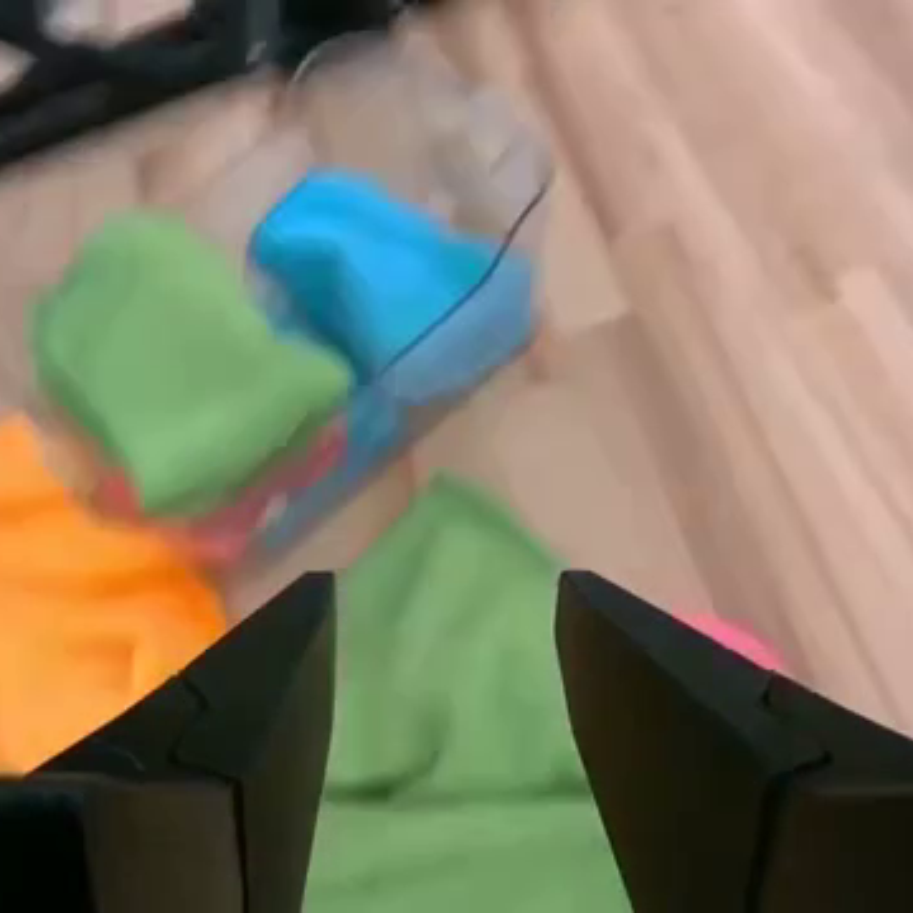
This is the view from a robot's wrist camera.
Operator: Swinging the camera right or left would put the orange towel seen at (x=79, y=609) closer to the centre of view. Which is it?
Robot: Left.
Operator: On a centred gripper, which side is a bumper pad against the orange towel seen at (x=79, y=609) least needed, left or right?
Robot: Right.
